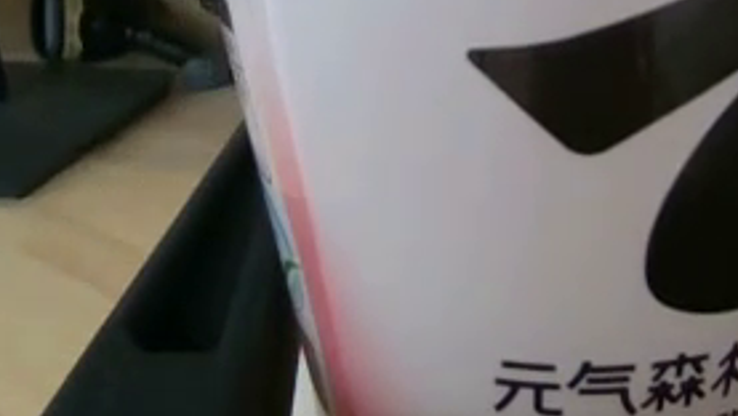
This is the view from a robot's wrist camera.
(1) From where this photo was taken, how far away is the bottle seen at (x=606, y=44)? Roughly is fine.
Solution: Around 6 centimeters.
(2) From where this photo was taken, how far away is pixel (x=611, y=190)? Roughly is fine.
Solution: Around 6 centimeters.
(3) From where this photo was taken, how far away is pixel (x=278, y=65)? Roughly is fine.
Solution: Around 7 centimeters.
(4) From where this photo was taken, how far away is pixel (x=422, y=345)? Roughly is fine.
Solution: Around 8 centimeters.
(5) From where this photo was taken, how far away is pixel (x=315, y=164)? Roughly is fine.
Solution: Around 7 centimeters.
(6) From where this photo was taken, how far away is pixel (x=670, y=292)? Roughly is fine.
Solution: Around 7 centimeters.
